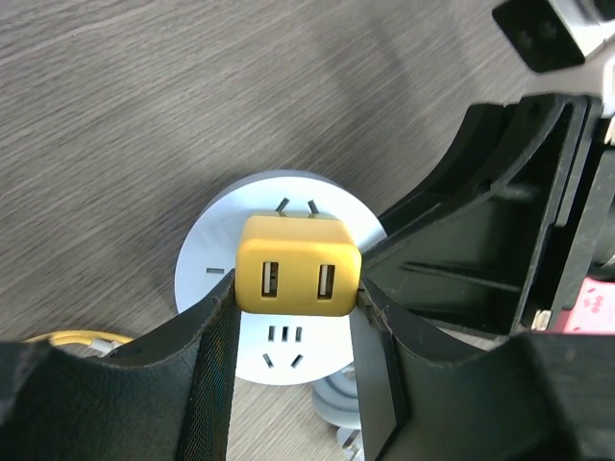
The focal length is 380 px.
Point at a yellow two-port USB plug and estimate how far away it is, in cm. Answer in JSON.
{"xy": [298, 279], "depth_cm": 12.4}
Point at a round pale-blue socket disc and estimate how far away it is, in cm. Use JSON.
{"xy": [200, 257], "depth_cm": 16.3}
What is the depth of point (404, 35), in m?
0.254
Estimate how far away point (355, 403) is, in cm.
21.5
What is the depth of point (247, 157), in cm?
20.3
